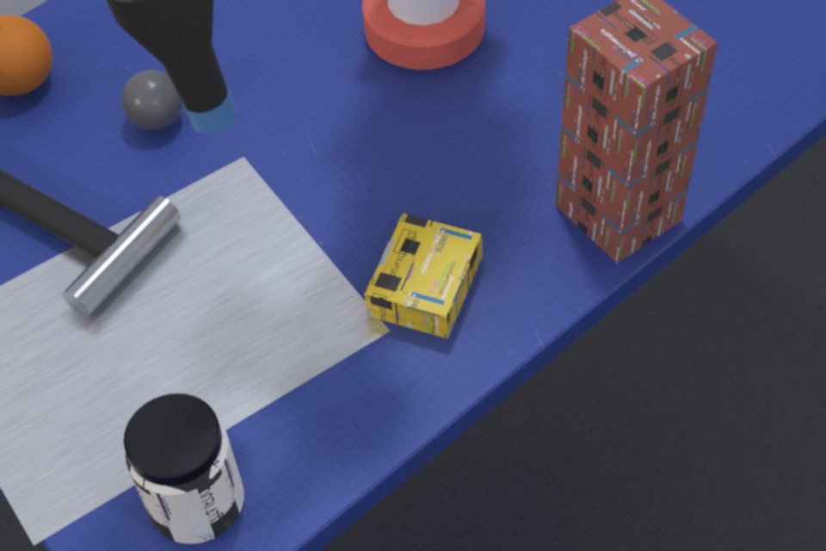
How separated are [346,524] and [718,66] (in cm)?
52.2

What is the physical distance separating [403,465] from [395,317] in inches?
4.65

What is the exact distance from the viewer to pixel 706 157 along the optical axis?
1.090 m

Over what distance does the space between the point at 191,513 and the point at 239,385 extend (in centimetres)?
13.8

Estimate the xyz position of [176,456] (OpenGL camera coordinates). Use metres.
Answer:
(-0.148, -0.114, -0.832)

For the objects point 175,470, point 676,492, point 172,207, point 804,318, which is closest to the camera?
point 175,470

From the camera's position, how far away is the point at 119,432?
3.143ft

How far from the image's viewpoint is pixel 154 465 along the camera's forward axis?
2.720ft

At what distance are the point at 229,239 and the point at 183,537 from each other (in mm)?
264

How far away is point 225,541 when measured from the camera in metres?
0.905

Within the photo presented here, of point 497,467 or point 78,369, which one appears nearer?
point 78,369

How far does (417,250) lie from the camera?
1.006 meters

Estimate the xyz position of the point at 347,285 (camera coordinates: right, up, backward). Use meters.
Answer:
(-0.051, -0.008, -1.027)

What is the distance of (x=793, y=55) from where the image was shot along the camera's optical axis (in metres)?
1.154

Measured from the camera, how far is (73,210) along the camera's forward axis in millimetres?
1055

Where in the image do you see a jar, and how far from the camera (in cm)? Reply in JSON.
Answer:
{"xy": [183, 467], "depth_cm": 82.7}

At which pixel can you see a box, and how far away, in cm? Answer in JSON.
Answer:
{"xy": [424, 275], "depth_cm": 99.2}

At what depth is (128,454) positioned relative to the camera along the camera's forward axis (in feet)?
2.740

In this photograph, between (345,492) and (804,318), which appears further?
(804,318)
